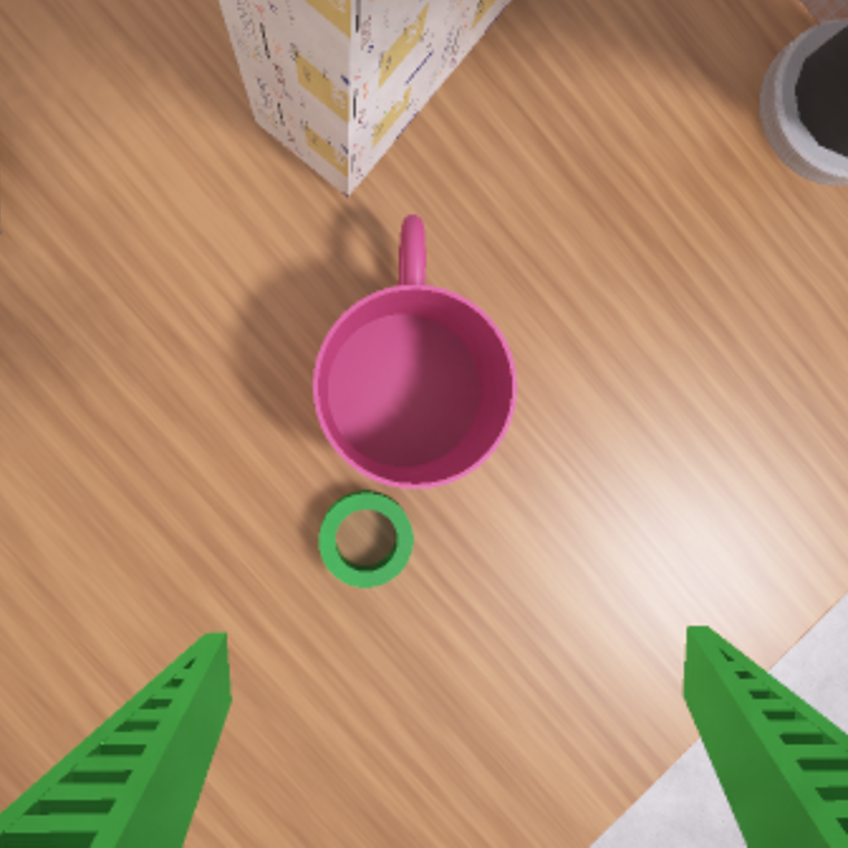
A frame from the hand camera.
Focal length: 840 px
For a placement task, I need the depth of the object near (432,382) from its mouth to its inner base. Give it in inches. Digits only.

3

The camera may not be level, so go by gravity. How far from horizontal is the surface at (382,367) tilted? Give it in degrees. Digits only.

0

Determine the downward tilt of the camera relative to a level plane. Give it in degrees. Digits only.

85

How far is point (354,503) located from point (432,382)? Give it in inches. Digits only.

3

